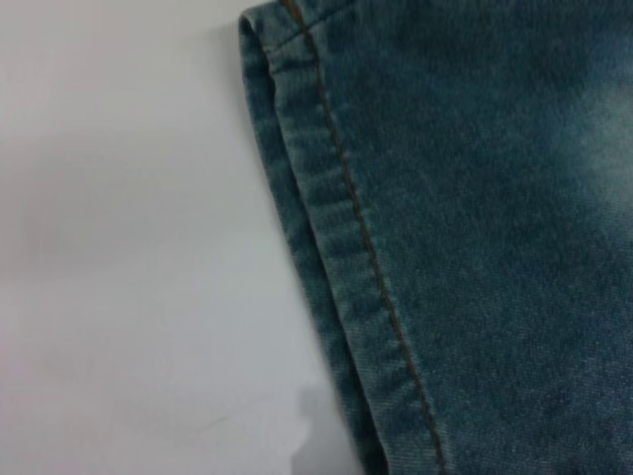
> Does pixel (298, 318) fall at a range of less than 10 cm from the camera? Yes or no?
no
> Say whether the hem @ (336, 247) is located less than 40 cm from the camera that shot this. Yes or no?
yes
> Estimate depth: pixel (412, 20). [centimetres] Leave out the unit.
20.5
